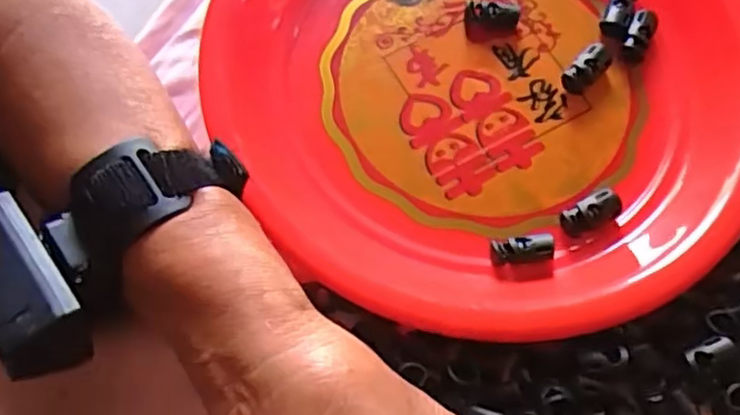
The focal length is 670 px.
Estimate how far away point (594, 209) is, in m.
0.295
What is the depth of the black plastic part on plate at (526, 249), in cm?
29.2
